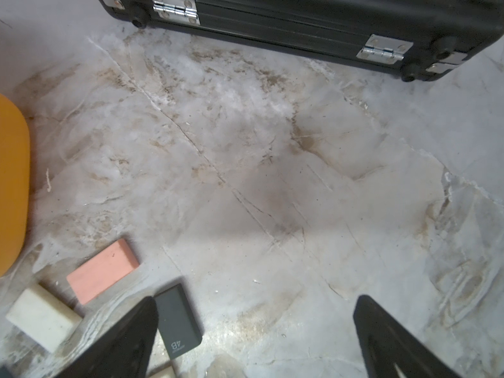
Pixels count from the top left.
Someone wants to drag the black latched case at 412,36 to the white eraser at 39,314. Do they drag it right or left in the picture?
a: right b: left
b: left
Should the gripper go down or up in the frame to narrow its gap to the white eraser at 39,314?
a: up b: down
b: down
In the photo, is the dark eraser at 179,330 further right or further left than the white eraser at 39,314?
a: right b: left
a: right
